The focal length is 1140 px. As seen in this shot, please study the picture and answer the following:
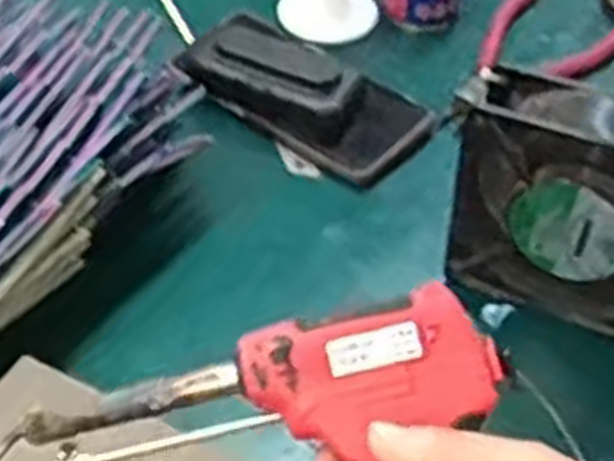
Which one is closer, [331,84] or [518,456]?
[518,456]

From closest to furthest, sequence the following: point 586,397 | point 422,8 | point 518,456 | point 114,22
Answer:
1. point 518,456
2. point 586,397
3. point 114,22
4. point 422,8

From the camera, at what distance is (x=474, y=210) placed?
60.3 cm

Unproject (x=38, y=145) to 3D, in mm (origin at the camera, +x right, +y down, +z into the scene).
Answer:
(-133, -42, 567)

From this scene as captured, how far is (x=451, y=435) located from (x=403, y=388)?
3.0 cm

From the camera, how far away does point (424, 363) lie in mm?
405

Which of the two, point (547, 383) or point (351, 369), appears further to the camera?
point (547, 383)

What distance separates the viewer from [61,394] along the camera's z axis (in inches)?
20.56

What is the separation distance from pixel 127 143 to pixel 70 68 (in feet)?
0.176

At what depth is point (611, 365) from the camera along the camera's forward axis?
0.575 m

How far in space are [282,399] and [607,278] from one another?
0.232m

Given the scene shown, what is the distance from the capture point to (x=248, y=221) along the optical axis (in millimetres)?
648

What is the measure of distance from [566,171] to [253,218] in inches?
7.22

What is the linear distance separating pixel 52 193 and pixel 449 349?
0.240m

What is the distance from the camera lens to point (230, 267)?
62.0 cm

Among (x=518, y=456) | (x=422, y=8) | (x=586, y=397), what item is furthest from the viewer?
(x=422, y=8)

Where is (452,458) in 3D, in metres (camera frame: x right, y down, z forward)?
(0.048, 0.076, 0.377)

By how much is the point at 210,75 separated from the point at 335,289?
178mm

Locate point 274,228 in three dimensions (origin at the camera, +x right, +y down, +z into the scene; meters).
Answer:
(-0.018, -0.001, 0.642)

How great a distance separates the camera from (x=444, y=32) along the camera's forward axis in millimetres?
769

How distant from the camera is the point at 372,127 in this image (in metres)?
0.683

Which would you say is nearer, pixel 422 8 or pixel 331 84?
pixel 331 84

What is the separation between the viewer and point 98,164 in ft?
1.864
